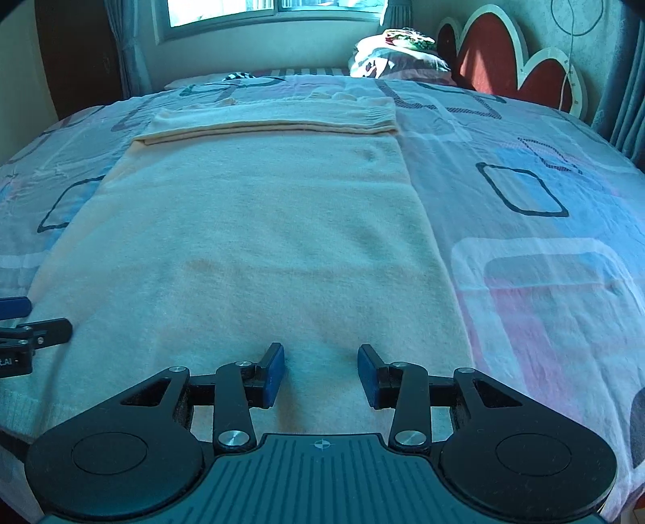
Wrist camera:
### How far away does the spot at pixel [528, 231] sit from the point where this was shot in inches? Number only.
9.7

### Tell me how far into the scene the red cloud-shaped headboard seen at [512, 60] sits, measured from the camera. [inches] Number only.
35.1

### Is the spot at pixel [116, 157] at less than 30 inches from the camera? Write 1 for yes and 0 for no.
1

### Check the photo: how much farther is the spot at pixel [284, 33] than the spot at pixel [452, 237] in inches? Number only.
52.6

